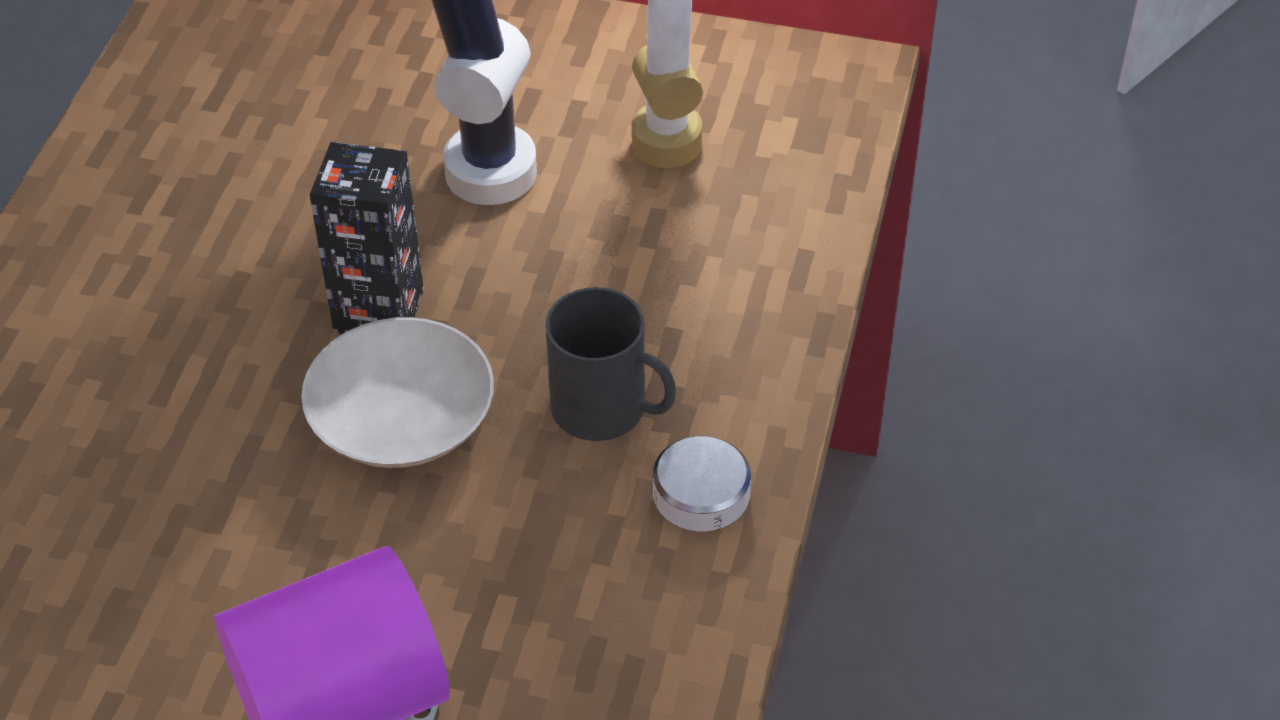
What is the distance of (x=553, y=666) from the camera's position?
1697mm

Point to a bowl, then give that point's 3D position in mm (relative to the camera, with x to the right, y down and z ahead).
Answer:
(397, 392), at (-221, 30, 1885)

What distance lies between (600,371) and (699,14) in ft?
1.990

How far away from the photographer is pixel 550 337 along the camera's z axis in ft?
5.862

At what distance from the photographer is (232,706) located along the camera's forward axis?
1.673 meters

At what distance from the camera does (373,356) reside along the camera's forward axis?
1896 millimetres

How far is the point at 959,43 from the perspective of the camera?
10.748 feet

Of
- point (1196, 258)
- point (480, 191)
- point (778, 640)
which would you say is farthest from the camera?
point (1196, 258)

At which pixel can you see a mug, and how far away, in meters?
(605, 382), 1.792 meters

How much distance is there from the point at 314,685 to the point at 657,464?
0.770 meters

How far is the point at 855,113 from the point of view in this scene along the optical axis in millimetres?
2134

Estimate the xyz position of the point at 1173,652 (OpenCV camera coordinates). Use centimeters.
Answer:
(65.3, 35.8, 252.9)

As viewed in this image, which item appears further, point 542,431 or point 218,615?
point 542,431

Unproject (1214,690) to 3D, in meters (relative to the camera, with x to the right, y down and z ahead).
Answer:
(0.693, 0.399, 2.494)

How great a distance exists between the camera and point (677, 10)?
76.58 inches

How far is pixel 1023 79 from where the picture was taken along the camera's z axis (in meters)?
3.219

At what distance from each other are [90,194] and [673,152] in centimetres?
58.3

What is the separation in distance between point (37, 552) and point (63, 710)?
0.541 ft

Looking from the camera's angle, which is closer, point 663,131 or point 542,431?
point 542,431
